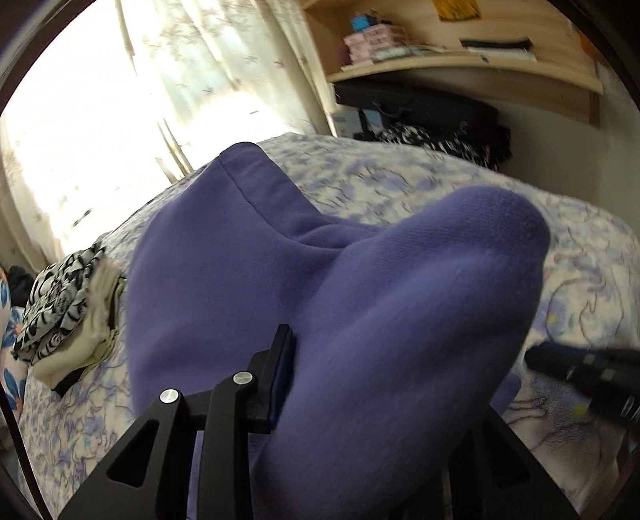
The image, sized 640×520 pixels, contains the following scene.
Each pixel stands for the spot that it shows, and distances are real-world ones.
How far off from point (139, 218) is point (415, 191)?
3.397 feet

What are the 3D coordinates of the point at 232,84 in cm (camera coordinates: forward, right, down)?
(96.0, -44.9, -97.9)

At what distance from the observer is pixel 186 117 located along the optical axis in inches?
37.14

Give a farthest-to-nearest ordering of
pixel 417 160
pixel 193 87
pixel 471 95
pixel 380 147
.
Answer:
pixel 193 87, pixel 471 95, pixel 380 147, pixel 417 160

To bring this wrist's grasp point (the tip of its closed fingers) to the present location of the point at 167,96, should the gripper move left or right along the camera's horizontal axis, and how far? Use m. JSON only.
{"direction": "left", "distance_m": 0.754}

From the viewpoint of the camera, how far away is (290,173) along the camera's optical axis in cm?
60.0

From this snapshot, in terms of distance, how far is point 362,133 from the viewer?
3.547ft

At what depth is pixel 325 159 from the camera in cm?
57.9

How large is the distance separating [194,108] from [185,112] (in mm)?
54

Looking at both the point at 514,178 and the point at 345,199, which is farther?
the point at 514,178

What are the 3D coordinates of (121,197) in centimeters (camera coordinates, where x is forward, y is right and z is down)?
(99.0, -108.4, -40.4)

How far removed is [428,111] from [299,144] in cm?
49.1

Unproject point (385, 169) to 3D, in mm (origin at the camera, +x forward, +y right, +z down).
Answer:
(450, 133, -202)

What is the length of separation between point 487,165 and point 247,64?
1.21m

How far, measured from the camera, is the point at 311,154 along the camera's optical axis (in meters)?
0.64

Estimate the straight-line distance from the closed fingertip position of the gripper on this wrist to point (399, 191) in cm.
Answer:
34.6

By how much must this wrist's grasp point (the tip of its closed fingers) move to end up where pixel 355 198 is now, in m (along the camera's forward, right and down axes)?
(0.292, 0.065, -0.164)

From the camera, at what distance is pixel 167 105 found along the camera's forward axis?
855mm

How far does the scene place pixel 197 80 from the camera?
0.86 meters

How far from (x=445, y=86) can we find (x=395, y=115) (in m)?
0.28

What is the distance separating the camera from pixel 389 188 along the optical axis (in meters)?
0.41

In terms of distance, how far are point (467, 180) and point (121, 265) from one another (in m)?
0.86

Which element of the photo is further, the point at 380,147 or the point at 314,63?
the point at 314,63

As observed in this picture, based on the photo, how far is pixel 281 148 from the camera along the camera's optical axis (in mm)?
801

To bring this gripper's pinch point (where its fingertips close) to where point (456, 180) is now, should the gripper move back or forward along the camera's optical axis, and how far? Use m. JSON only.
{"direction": "forward", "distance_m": 0.243}

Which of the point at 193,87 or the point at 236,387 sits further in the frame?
the point at 193,87

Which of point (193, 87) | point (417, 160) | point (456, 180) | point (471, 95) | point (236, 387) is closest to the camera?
point (236, 387)
